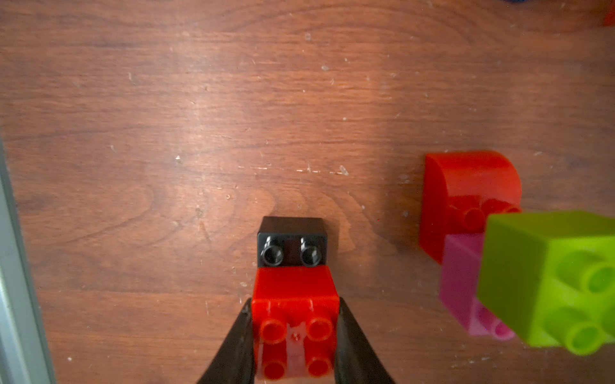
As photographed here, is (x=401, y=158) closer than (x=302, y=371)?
No

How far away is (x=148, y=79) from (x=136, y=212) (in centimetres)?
6.3

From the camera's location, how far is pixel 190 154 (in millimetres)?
107

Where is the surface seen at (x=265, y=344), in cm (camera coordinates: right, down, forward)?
(-1.1, 5.1, 7.6)

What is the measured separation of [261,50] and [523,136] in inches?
5.14

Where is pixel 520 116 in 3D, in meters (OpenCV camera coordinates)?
(0.106, -0.032, 0.102)

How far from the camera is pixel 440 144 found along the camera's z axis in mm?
105

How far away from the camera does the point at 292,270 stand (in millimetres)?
90

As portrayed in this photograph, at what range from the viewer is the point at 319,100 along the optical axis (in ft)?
0.330

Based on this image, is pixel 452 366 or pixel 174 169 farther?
pixel 452 366

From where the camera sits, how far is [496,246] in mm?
67

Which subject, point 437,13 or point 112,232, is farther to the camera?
point 112,232

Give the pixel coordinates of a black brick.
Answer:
[292,229]

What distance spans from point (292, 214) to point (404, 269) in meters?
0.070

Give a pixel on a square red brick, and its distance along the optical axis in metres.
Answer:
(292,289), 0.079 metres

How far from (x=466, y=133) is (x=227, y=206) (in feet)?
0.404

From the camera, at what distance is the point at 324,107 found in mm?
101

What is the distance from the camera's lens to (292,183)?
0.360ft

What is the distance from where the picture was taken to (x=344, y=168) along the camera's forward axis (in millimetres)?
108
